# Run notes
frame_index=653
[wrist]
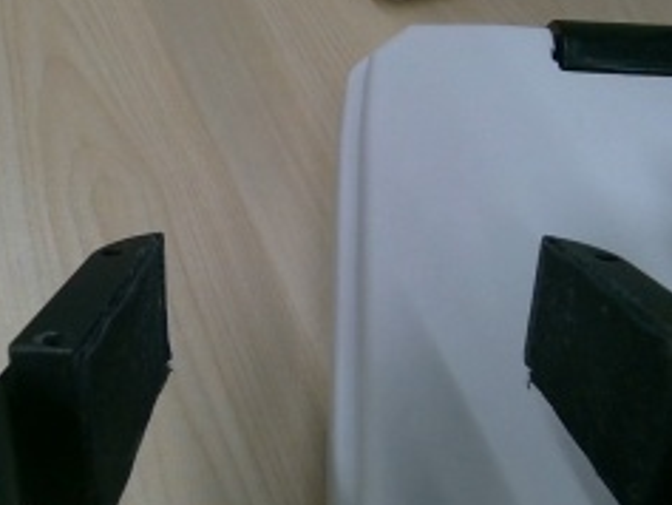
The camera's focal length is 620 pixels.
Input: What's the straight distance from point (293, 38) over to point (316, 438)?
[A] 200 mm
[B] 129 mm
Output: B
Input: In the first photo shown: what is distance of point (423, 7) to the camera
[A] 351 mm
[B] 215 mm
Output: B
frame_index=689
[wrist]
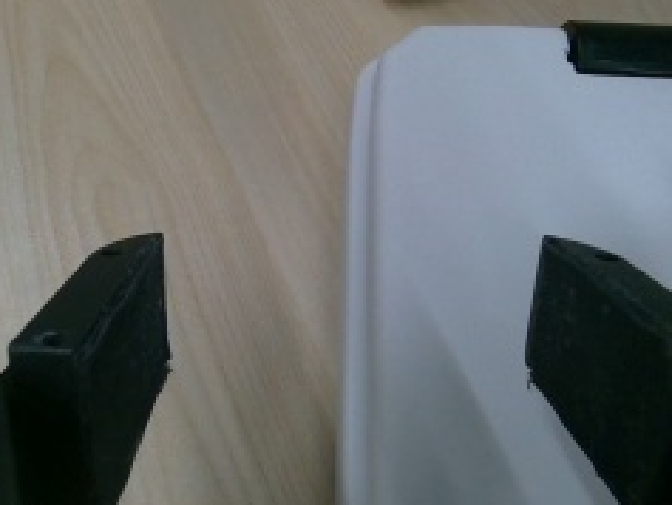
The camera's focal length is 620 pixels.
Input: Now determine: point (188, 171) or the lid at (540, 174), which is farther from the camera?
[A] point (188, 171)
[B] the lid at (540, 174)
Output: A
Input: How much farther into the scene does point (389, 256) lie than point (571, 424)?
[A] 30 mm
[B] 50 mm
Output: B
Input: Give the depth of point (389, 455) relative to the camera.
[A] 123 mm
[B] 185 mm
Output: A
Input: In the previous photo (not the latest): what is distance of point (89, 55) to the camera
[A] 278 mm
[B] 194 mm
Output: B
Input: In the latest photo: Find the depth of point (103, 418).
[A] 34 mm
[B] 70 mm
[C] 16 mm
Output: B
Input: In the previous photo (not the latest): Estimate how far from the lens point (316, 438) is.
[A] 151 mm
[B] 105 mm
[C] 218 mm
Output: A
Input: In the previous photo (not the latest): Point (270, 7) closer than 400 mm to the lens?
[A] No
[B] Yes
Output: B
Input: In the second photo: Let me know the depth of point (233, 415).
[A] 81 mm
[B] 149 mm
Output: B
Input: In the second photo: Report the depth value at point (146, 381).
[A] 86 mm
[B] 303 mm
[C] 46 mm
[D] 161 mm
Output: A
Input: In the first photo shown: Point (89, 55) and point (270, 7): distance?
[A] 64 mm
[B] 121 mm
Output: A
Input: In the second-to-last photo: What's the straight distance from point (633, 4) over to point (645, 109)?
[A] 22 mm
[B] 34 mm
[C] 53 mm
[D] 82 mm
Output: D
